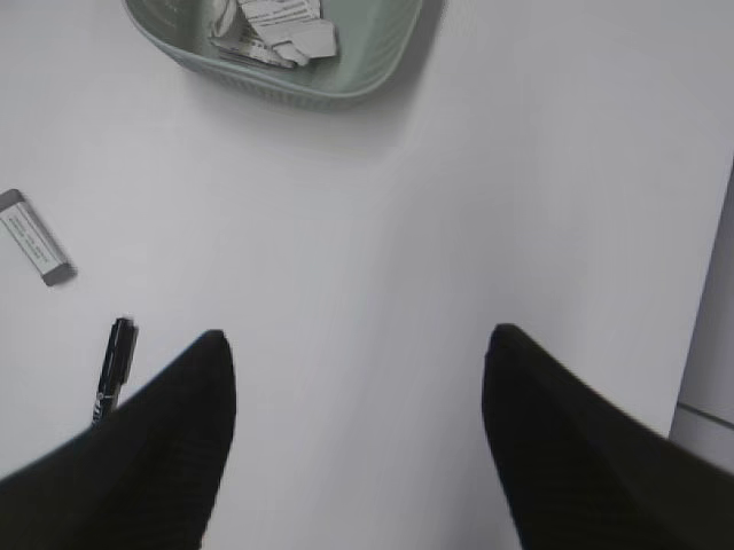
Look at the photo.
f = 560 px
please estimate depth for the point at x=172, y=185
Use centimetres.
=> 36.1 cm, roughly.
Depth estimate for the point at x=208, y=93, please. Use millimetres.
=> The point at x=208, y=93 sits about 361 mm away.
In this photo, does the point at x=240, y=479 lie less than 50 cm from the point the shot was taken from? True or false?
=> true
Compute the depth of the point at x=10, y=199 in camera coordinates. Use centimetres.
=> I'd estimate 34.0 cm.
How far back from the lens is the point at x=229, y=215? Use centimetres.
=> It's roughly 36.8 cm from the lens.
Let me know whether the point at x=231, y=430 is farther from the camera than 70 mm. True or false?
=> true
